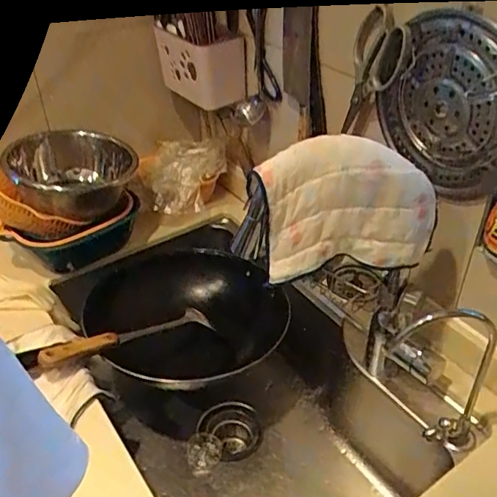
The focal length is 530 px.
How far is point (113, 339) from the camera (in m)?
0.841
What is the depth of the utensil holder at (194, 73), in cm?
101.6
